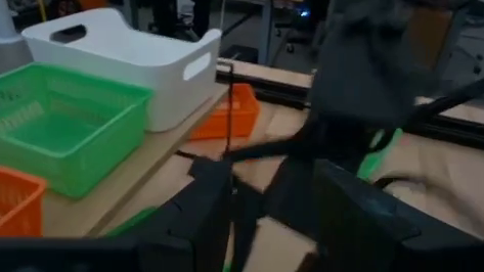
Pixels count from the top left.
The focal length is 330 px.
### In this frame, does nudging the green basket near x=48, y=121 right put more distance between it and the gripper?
no

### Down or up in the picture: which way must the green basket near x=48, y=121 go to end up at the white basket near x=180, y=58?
up

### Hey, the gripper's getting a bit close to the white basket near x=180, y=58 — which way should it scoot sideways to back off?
right

